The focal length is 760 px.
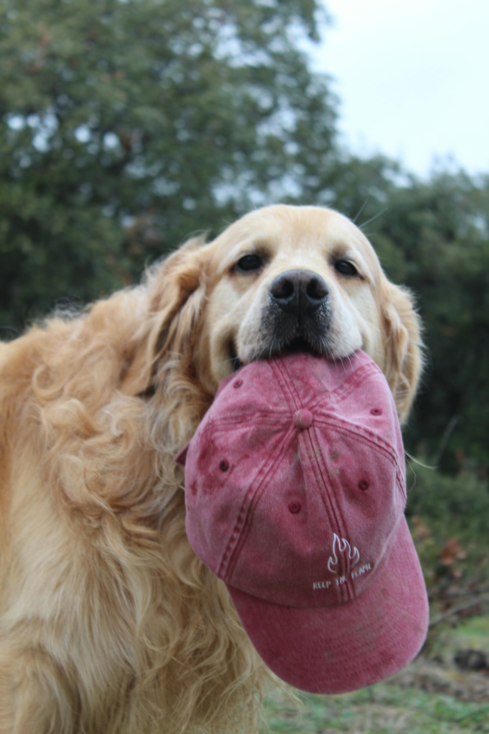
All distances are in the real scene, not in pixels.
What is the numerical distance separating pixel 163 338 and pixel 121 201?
1352cm

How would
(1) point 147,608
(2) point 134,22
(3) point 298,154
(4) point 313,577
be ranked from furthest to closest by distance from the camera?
(3) point 298,154 → (2) point 134,22 → (1) point 147,608 → (4) point 313,577

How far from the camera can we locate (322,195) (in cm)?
1939

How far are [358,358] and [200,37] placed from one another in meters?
15.7

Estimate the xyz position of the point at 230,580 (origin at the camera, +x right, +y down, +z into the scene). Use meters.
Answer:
(-0.04, 0.61, 2.18)

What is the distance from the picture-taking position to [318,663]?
2152 mm

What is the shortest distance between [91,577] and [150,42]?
1560 centimetres

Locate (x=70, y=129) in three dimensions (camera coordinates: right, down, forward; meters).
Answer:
(-3.15, -4.30, 13.83)

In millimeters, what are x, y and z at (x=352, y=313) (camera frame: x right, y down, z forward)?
(395, -196, 2791)

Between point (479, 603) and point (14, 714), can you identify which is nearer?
point (14, 714)

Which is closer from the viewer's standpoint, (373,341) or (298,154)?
(373,341)

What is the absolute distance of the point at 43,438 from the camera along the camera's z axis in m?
2.71

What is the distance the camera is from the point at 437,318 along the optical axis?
20047mm

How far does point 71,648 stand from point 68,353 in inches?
43.5

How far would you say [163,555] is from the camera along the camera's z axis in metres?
2.61

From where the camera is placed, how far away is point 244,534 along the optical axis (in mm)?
2104

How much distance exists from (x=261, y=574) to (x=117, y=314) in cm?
143

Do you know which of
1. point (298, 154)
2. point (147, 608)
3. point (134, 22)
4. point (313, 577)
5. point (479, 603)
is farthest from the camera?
point (298, 154)

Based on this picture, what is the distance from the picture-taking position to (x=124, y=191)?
15516 millimetres

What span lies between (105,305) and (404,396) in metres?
1.30

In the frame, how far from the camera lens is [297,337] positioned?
2.55 meters

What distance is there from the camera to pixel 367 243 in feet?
10.3

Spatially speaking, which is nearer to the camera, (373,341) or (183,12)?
(373,341)
